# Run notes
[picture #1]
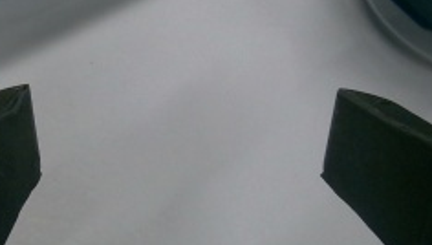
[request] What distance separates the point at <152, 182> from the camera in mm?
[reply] 180
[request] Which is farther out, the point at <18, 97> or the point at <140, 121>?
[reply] point at <140, 121>
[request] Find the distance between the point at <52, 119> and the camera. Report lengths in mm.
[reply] 180
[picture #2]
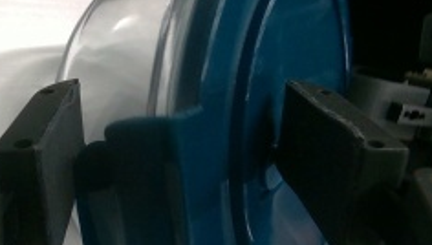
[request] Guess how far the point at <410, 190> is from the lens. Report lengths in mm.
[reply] 78
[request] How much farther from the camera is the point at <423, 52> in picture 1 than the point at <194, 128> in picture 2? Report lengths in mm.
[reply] 163
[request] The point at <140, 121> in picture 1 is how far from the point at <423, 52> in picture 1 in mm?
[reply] 169
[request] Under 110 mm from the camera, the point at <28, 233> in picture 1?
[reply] nope
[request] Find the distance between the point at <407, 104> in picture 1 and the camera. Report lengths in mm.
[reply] 233
